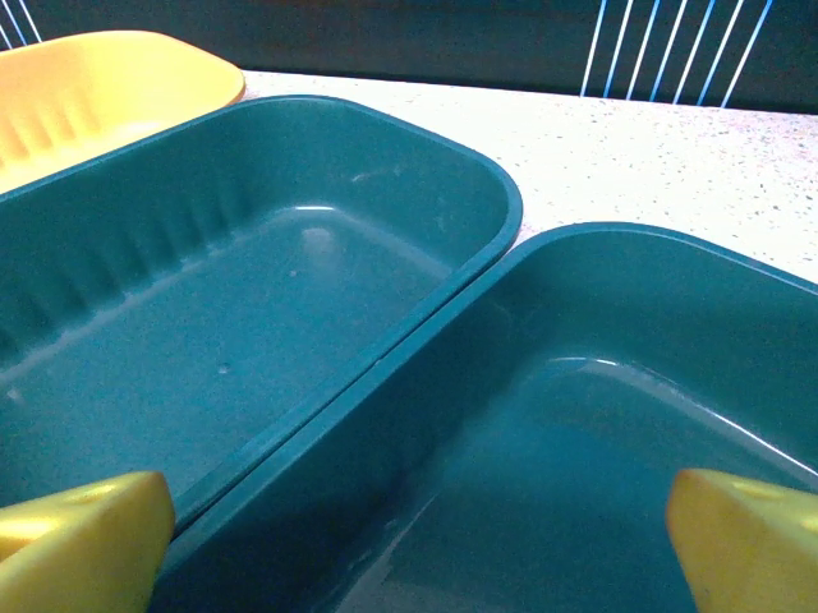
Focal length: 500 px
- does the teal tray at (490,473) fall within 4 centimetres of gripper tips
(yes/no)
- No
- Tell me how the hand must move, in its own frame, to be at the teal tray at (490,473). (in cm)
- Right by 2.7 centimetres, down by 5.8 centimetres, forward by 6.6 centimetres
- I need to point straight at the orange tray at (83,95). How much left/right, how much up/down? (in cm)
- Left by 22.0 centimetres, up by 5.6 centimetres
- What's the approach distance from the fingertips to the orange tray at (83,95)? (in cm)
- About 28.9 centimetres
